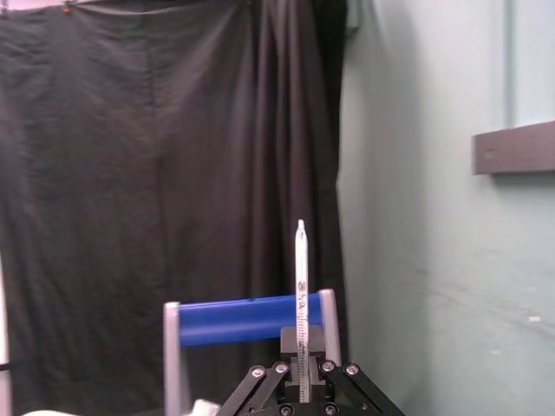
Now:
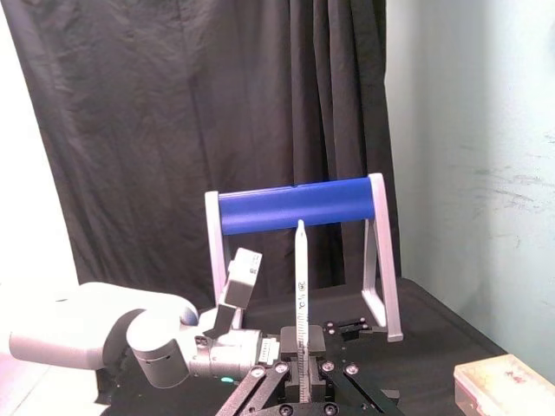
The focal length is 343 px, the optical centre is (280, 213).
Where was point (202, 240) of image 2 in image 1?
[154, 316]
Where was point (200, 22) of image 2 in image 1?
[173, 110]
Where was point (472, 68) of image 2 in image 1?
[411, 182]
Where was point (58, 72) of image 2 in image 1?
[22, 138]
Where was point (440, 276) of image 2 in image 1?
[386, 361]
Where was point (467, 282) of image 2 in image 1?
[410, 372]
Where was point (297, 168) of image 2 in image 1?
[255, 258]
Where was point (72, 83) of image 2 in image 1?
[35, 151]
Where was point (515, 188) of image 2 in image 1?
[449, 292]
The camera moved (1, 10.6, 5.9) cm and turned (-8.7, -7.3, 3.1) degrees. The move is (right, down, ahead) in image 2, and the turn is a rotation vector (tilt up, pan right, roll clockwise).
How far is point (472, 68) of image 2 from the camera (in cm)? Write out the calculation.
Same point in image 1: (411, 182)
Lens distortion: small
Without the rotation = (411, 182) rotated by (8.7, 7.3, -3.1) degrees = (465, 116)
Disparity in y = 116 - 68 = 48 px
Pixels from centre = 116 - 213 = -97 px
Depth = (focal length · move down - pixels from centre · move ahead) / disparity = (343 · 10.6 - (-97) · 5.9) / 48 = (3635.8 - (-572.3)) / 48 = 4208.1 / 48 = 87.7 cm
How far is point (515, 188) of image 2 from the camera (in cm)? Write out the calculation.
Same point in image 1: (449, 292)
Lens distortion: small
Without the rotation = (449, 292) rotated by (8.7, 7.3, -3.1) degrees = (506, 232)
Disparity in y = 232 - 188 = 44 px
Pixels from centre = 232 - 213 = 19 px
Depth = (focal length · move down - pixels from centre · move ahead) / disparity = (343 · 10.6 - 19 · 5.9) / 44 = (3635.8 - 112.1) / 44 = 3523.7 / 44 = 80.1 cm
